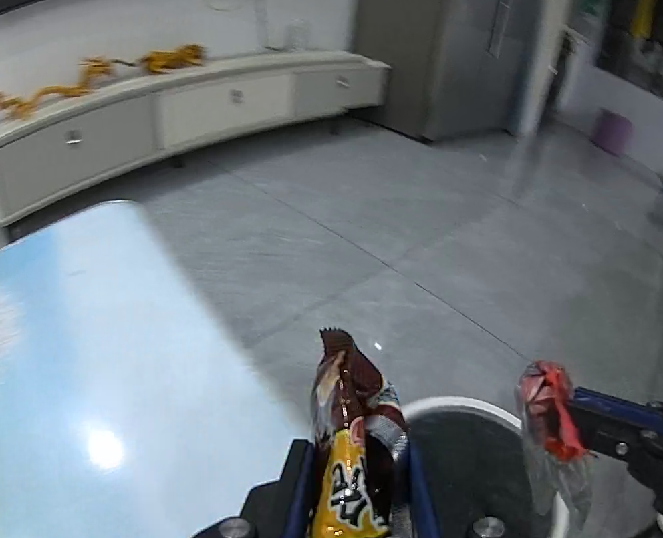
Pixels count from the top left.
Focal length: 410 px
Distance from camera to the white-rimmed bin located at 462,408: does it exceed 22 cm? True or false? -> true
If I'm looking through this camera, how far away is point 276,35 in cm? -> 171.0 cm
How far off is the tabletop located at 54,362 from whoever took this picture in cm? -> 22.3 cm
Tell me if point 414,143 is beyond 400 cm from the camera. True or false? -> false
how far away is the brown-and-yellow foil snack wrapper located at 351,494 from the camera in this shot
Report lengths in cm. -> 8.2 cm
